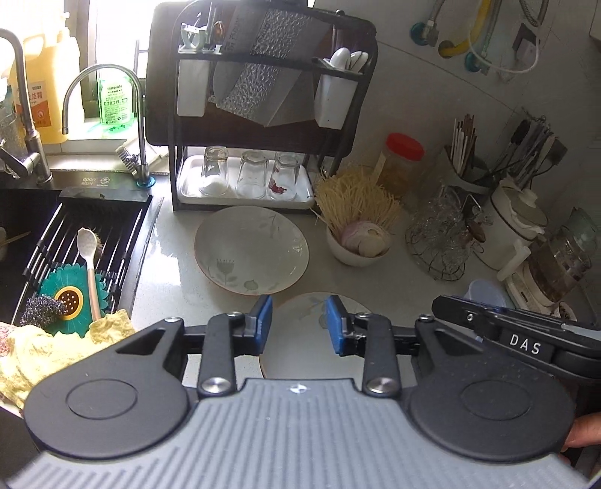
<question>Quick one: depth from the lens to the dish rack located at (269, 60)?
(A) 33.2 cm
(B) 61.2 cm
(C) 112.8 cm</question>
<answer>A</answer>
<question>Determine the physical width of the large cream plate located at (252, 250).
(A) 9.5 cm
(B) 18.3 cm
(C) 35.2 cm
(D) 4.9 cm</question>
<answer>B</answer>
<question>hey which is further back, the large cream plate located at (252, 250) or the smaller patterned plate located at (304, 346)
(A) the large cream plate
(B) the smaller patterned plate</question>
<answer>A</answer>
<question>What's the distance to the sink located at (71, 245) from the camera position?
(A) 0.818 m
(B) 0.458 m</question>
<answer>B</answer>
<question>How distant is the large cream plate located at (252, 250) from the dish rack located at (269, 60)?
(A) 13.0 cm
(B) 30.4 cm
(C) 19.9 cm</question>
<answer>B</answer>
